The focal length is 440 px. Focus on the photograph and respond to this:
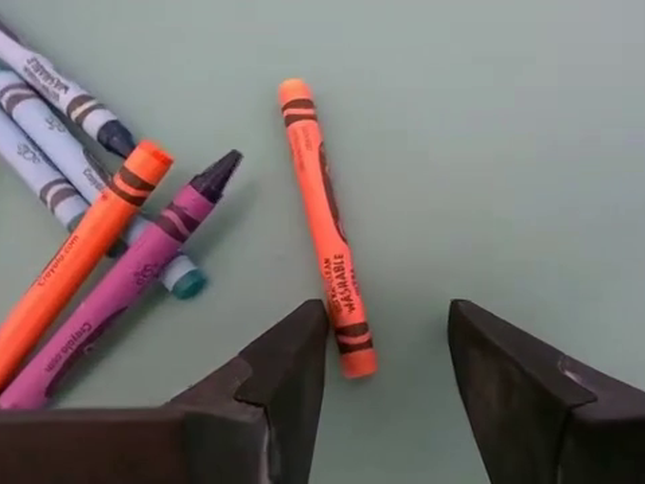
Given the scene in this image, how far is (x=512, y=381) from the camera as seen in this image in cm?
7.2

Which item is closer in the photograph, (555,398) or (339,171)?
(555,398)

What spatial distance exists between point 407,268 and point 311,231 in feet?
0.09

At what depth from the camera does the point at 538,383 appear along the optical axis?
64mm

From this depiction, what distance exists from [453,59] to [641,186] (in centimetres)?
6.6

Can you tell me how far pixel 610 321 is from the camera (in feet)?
0.37

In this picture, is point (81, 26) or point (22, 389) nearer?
point (22, 389)

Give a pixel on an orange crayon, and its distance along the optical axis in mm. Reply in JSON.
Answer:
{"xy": [325, 221], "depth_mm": 111}

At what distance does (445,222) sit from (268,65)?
6.9cm

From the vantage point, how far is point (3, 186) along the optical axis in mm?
122

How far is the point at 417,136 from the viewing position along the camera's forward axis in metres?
0.12

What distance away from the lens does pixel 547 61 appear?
128 millimetres

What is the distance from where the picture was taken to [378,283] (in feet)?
0.38

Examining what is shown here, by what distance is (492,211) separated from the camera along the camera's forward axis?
0.390 ft

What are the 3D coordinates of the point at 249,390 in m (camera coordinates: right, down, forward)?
(-0.011, 0.022, 0.064)

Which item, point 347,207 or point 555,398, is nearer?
point 555,398

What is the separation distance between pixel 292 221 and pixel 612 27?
11.6 centimetres

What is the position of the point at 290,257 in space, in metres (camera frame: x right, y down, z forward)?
(-0.008, 0.004, 0.118)
